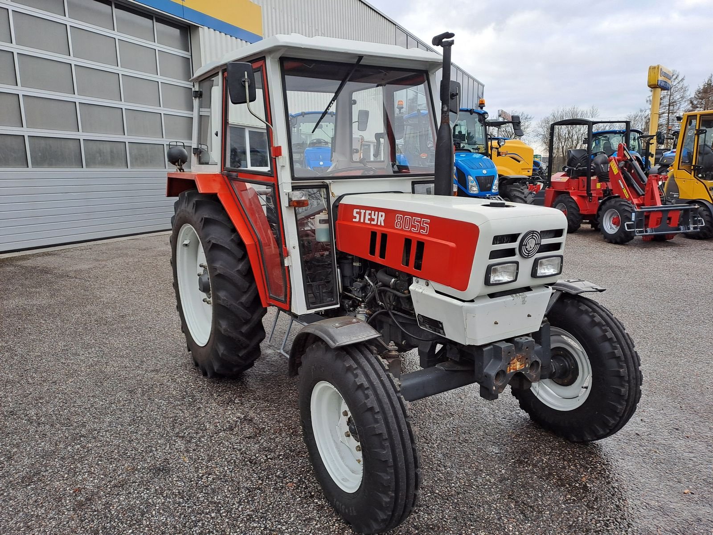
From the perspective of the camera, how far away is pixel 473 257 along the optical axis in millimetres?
1944

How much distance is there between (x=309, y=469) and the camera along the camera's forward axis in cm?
242

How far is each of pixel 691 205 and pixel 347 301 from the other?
8.52 meters

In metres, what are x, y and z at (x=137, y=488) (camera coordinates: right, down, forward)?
(-1.00, 1.02, 2.28)

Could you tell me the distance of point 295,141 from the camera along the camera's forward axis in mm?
2609

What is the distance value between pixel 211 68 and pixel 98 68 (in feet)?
22.2

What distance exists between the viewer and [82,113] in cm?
838

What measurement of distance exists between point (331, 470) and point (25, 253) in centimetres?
751

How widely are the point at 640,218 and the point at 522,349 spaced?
7.72 m

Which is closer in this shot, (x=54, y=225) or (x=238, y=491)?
(x=238, y=491)

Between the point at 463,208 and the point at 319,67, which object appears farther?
the point at 319,67

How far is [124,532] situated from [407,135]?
2455 millimetres

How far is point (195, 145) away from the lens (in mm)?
3691

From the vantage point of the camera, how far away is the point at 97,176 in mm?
8672

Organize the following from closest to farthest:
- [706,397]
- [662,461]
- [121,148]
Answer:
[662,461]
[706,397]
[121,148]

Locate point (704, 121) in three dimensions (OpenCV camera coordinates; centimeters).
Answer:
(638, -267, 908)

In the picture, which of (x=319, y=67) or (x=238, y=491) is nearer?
(x=238, y=491)

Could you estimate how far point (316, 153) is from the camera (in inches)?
107

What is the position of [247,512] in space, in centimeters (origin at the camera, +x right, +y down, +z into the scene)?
(-47, 105, 212)

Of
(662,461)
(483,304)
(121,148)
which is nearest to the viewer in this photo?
(483,304)

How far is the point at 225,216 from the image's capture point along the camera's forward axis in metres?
3.20

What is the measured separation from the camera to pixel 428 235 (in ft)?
7.04

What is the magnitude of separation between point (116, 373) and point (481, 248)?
9.27ft
